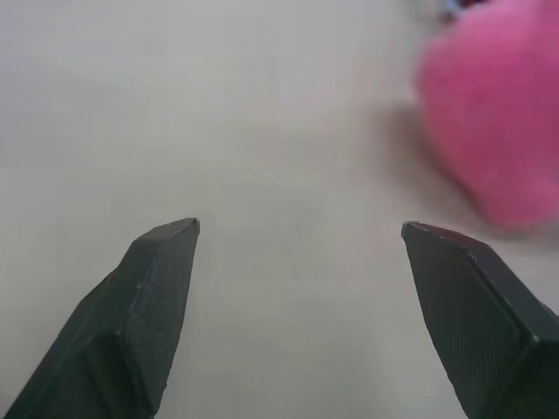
1. What is the depth value of the spot at (167, 269) (cm)?
8 cm
2. What is the distance between the camera and the spot at (90, 333) (cm)?
6 cm
3. For this image, is the spot at (461, 291) less than 20 cm away from the camera? Yes or no?
yes
4. Estimate how far from the lens the spot at (495, 328) is. Give it in cm.
6 cm
